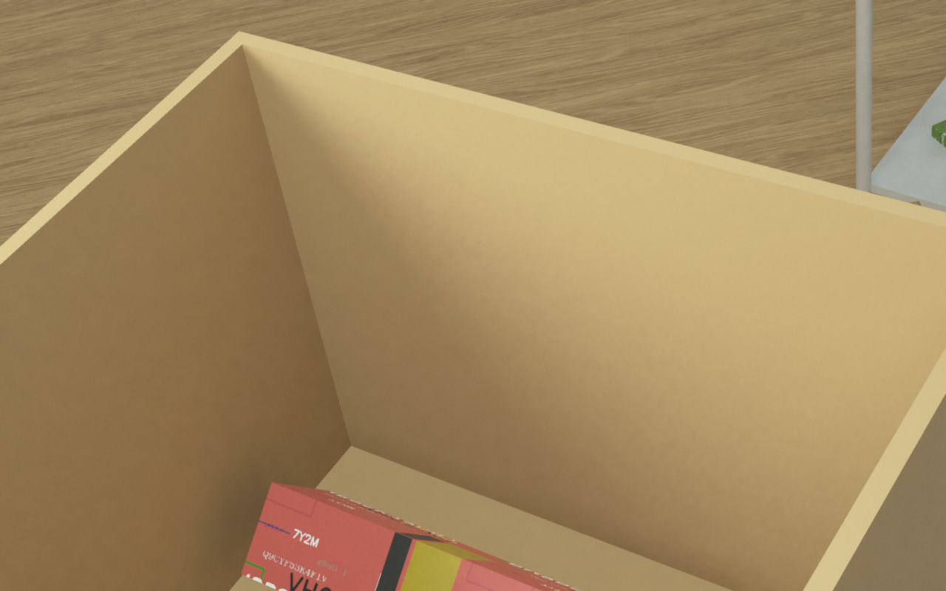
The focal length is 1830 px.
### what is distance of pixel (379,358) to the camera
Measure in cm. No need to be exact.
76

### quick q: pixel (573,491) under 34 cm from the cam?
no

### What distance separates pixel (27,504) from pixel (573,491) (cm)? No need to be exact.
22

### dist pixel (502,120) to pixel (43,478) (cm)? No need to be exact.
20

